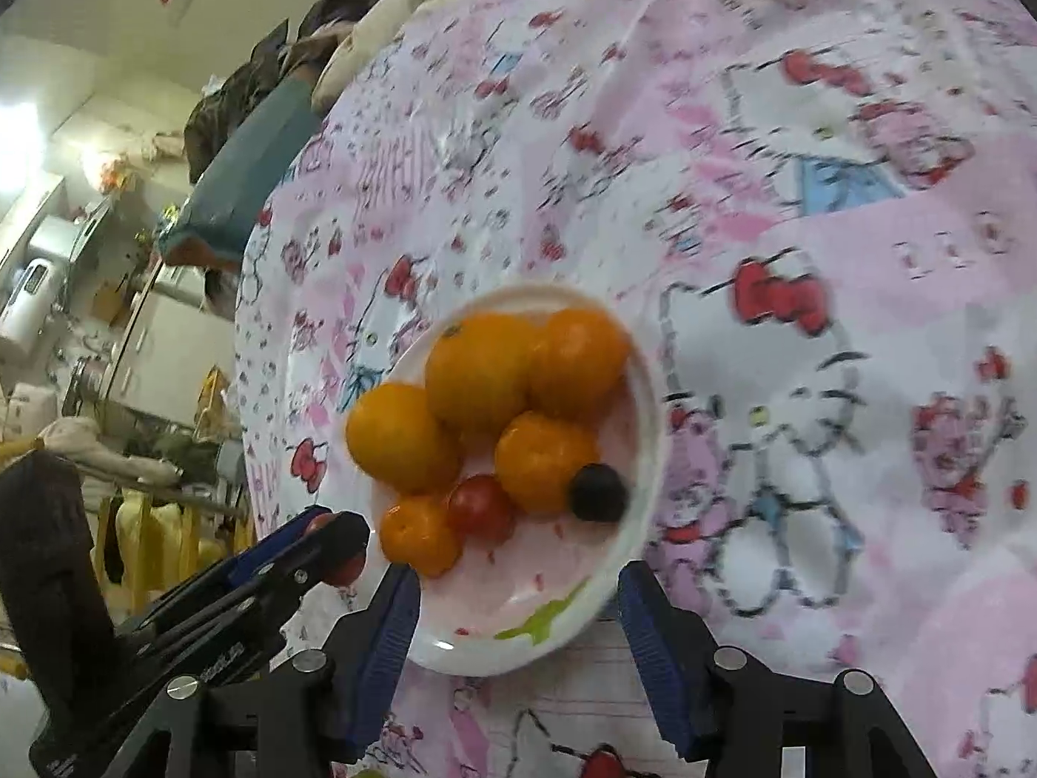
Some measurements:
Does the dark blueberry measure under 5 cm across? Yes.
Hey, the place where the dark blueberry located at [599, 497] is: how would the red tomato located at [480, 503] have to move to get there, in the camera's left/right, up/down and forward/back? Measure in centimetres. Positive means right and down and forward. (4.8, -0.7, -4.2)
